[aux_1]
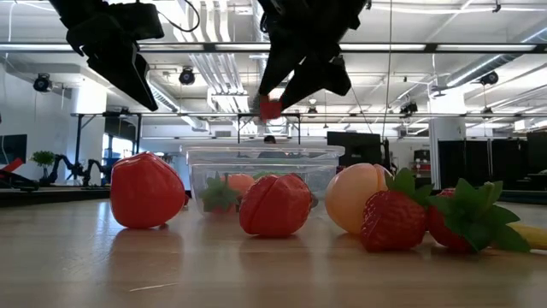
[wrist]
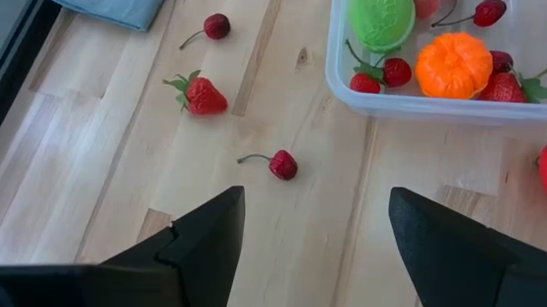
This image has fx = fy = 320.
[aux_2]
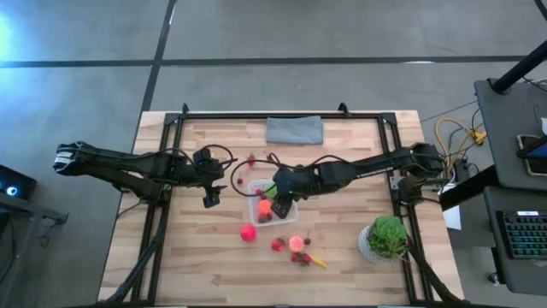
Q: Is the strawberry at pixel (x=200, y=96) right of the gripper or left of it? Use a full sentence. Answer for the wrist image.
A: For alignment with the strawberry at pixel (x=200, y=96), the direction of travel is left.
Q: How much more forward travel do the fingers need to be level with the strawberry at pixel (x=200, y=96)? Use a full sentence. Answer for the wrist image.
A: The fingertips would draw level with the strawberry at pixel (x=200, y=96) after a forward move of 16.7 cm.
